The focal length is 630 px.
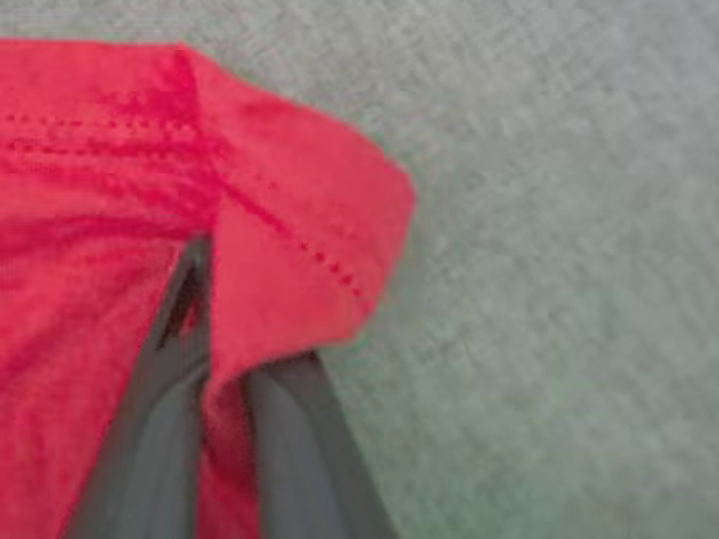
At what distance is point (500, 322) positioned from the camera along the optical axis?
0.112 meters

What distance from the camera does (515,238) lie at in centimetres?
11.3

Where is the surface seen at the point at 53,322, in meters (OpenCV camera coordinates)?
(-0.046, 0.008, 0.089)

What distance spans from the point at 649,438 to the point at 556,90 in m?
0.059

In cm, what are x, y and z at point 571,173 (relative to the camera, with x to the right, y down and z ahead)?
(3.5, -1.6, 11.5)

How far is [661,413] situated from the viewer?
11.7cm

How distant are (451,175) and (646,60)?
0.130 feet

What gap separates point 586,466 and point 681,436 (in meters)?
0.017

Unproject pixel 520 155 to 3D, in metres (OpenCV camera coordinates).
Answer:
(0.026, -0.019, 0.114)

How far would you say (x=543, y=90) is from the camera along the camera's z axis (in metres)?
0.115

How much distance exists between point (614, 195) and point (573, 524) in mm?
54

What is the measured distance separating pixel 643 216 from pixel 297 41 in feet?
0.214

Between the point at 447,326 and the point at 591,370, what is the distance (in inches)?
0.95

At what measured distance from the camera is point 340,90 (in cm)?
11.0

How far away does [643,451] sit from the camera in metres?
0.117

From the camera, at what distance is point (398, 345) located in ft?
0.358

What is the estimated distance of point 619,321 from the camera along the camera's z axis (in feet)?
0.379

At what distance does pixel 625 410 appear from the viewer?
11.6 cm
